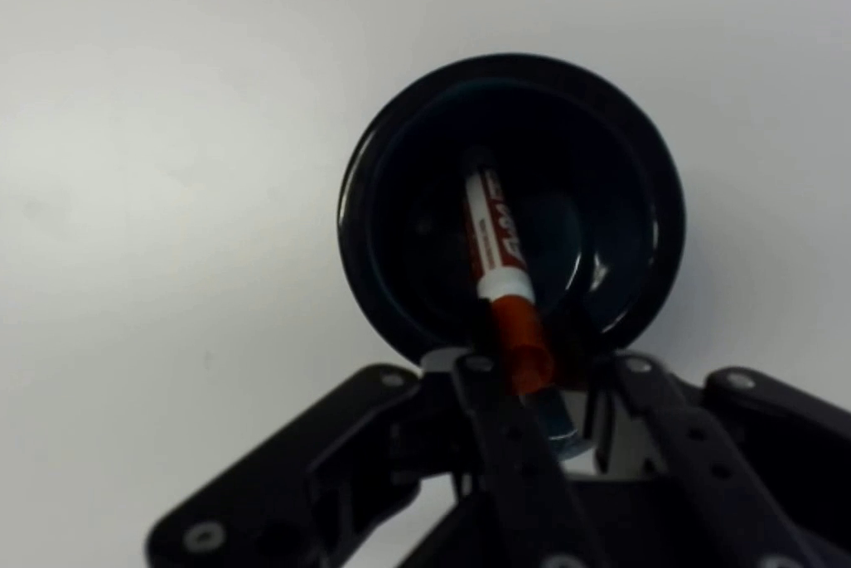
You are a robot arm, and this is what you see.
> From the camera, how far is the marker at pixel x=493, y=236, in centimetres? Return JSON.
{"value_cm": 19.5}
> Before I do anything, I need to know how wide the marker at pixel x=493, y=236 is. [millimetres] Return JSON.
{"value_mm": 16}
